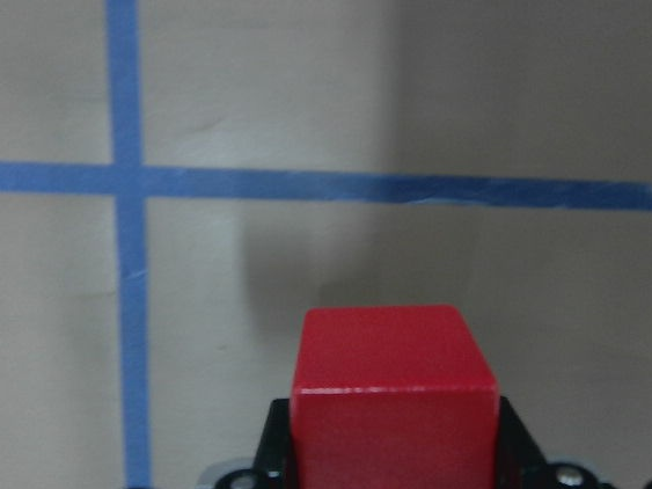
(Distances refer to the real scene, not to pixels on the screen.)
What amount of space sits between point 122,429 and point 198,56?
136 millimetres

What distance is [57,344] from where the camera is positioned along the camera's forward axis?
194 millimetres

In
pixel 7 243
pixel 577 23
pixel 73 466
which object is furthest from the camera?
pixel 73 466

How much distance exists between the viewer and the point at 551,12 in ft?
0.534

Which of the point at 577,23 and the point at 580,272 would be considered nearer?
the point at 577,23

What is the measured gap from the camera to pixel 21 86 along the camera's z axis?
171 mm

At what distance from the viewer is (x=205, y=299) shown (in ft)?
0.620

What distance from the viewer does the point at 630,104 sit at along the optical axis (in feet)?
0.557

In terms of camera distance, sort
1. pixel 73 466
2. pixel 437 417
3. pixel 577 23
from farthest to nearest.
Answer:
pixel 73 466
pixel 577 23
pixel 437 417

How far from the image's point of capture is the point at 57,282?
7.39 inches

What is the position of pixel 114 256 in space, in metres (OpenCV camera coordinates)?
(-0.072, 0.004, 0.185)

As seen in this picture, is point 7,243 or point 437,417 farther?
point 7,243

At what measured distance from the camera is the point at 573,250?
0.183m

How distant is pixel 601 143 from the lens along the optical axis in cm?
17.3

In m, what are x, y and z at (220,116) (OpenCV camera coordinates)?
(-0.034, -0.041, 0.173)

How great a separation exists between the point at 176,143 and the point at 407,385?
0.106 meters

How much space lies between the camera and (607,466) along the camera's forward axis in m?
0.205

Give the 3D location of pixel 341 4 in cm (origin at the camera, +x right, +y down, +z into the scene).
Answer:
(0.5, -7.4, 16.3)

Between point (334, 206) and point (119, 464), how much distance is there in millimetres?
127

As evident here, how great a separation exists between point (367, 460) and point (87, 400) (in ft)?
0.393

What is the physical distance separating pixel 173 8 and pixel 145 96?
0.028 metres

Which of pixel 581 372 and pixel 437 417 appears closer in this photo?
pixel 437 417
